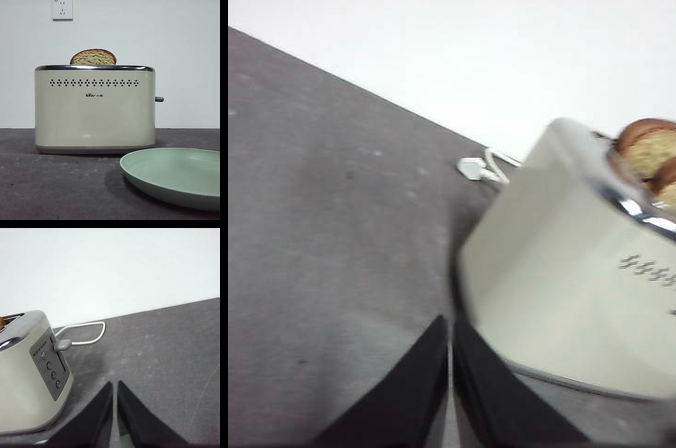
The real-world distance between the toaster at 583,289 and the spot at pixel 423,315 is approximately 5.6 inches.
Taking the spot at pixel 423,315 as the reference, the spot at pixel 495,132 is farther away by 16.4 inches.
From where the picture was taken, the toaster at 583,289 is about 11.9 inches away.
